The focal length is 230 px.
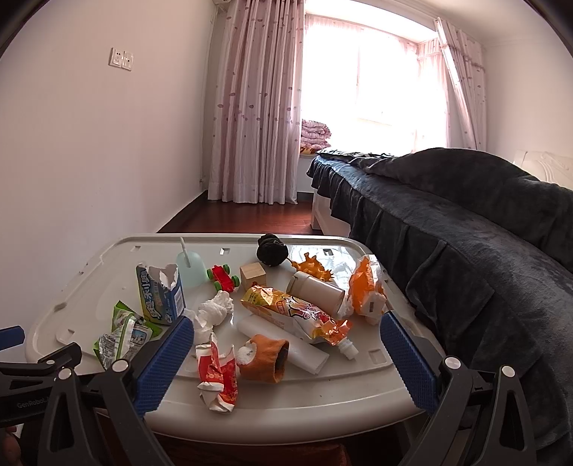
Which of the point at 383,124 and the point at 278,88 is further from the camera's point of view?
the point at 383,124

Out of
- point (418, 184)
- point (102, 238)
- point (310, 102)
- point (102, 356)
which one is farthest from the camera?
point (310, 102)

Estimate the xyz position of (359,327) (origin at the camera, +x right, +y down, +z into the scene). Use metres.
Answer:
(0.104, 0.132, 0.298)

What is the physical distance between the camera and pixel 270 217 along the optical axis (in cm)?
178.0

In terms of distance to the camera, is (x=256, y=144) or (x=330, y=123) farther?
(x=330, y=123)

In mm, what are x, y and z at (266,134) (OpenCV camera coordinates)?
(-166, -845, 1851)

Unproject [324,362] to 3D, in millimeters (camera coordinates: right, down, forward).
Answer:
(43, 143, 227)

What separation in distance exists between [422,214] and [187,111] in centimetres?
165.1

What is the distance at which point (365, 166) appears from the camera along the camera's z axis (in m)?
0.775

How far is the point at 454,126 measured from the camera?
1915 mm

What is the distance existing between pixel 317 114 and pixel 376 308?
7.723 ft

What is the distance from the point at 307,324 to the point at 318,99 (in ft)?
8.384

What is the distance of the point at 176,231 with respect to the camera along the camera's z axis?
1433 mm

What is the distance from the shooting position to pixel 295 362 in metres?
0.228

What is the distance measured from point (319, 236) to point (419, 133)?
2741mm

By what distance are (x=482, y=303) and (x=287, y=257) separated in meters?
0.340

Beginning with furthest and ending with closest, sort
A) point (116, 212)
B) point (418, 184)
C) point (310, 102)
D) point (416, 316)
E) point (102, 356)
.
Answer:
point (310, 102) → point (116, 212) → point (418, 184) → point (416, 316) → point (102, 356)

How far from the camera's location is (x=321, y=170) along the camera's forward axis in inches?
44.13

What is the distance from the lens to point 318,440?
0.517 feet

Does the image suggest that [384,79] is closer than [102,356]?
No

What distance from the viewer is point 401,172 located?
550 millimetres

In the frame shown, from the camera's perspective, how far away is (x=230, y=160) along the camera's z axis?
6.282 ft

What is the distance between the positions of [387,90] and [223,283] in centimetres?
300.0
